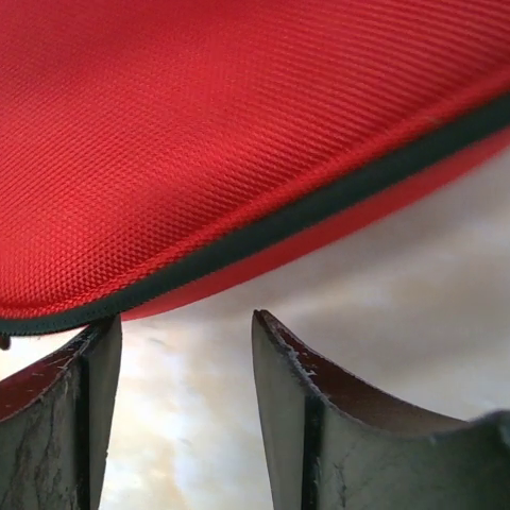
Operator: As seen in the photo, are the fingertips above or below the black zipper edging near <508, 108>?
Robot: below
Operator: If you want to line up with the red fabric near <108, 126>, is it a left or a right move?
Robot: left
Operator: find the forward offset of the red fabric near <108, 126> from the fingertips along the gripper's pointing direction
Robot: 3.5 centimeters
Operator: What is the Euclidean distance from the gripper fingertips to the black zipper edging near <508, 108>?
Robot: 10.3 centimeters
